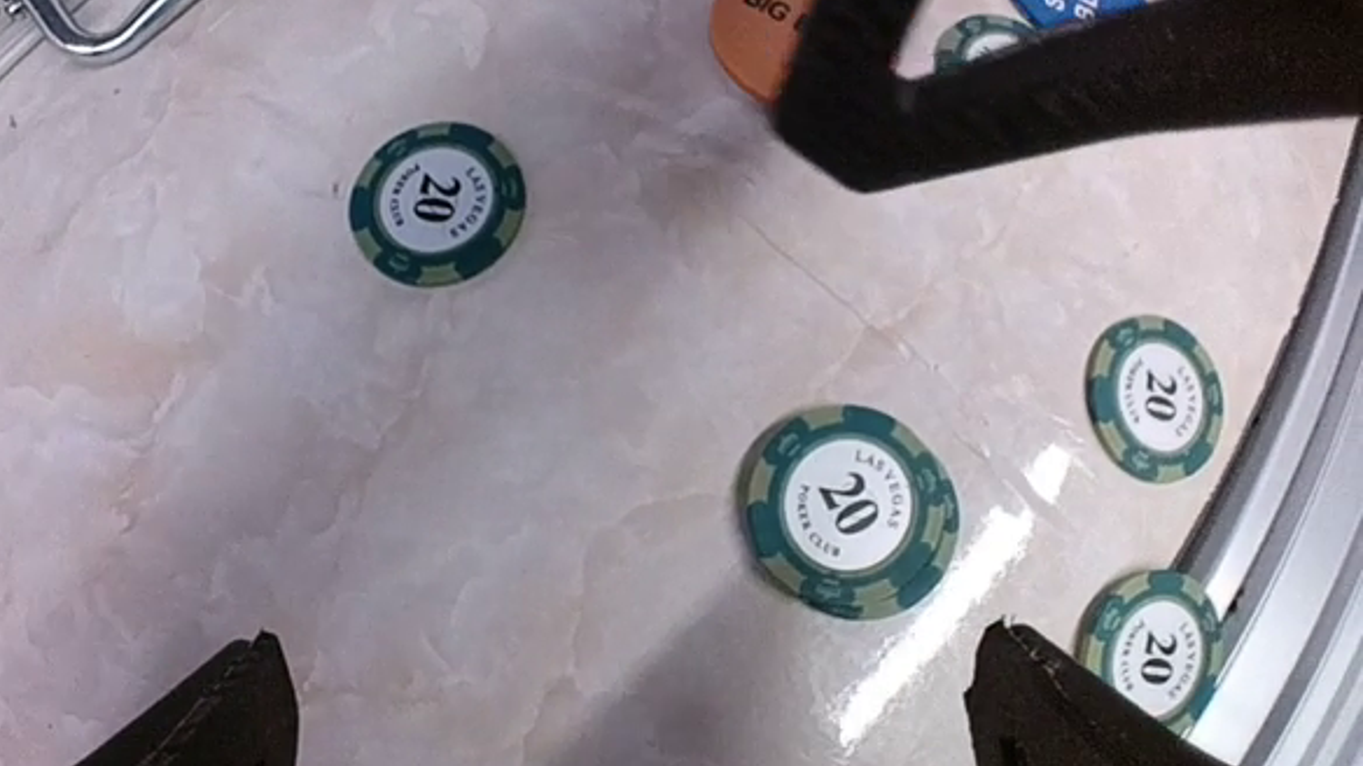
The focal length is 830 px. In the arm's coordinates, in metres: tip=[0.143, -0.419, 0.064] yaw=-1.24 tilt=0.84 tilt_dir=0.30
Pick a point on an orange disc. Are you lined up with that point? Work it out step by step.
Orange disc: at (764, 1)
Where the gripper would land if lowered vertically: (618, 658)
Gap right in the picture ≈ 0.039 m
Gap up in the picture ≈ 0.150 m
Picture right, in the arm's axes = (cos(yaw), sin(yaw)) = (cos(-1.24), sin(-1.24)) = (0.325, -0.946)
Picture up, in the arm's axes = (-sin(yaw), cos(yaw)) = (0.946, 0.325)
Move = gap right × picture right + gap up × picture up = 0.039 × (0.325, -0.946) + 0.150 × (0.946, 0.325) = (0.155, 0.012) m
Target = tip + move = (0.143, -0.419) + (0.155, 0.012) = (0.298, -0.407) m
Distance to move = √(0.155² + 0.012²) = 0.155 m
Lined up (within 0.02 m)? 0.155 ≥ 0.02, so no
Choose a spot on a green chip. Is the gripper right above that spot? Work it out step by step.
Green chip: at (437, 209)
Where the gripper would land if lowered vertically: (618, 658)
Gap right in the picture ≈ -0.039 m
Gap up in the picture ≈ 0.094 m
Picture right, in the arm's axes = (cos(yaw), sin(yaw)) = (cos(-1.24), sin(-1.24)) = (0.325, -0.946)
Picture up, in the arm's axes = (-sin(yaw), cos(yaw)) = (0.946, 0.325)
Move = gap right × picture right + gap up × picture up = -0.039 × (0.325, -0.946) + 0.094 × (0.946, 0.325) = (0.076, 0.067) m
Target = tip + move = (0.143, -0.419) + (0.076, 0.067) = (0.219, -0.352) m
Distance to move = √(0.076² + 0.067²) = 0.101 m
Lined up (within 0.02 m)? 0.101 ≥ 0.02, so no
